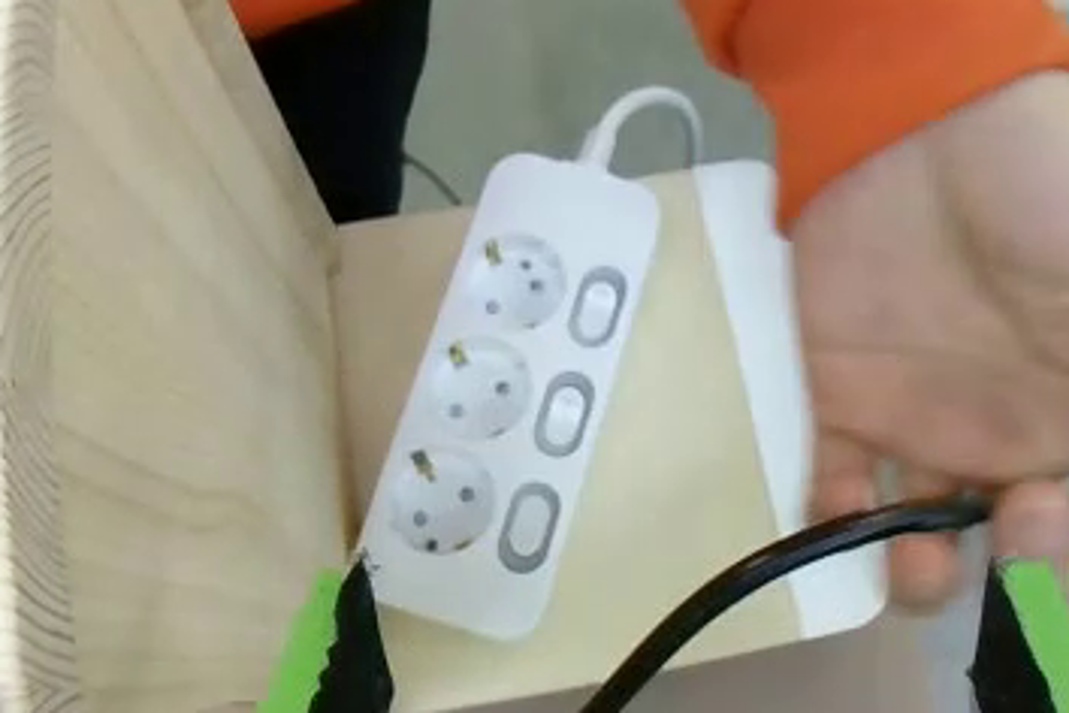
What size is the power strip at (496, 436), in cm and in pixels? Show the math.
Physical span ≈ 17.7 cm
Edge pixels: (438, 618), (584, 163)
Span in pixels = √((584 - 438)² + (618 - 163)²) = 478 px
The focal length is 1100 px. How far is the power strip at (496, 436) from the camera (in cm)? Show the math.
Depth = focal length × physical span / span in pixels = 1100 × 17.7 / 478 = 40.7 cm
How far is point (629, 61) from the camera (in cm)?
158.5
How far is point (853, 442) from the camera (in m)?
0.253
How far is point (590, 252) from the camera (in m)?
0.408
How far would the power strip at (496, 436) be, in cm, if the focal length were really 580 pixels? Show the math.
Depth = focal length × physical span / span in pixels = 580 × 17.7 / 478 = 21.5 cm
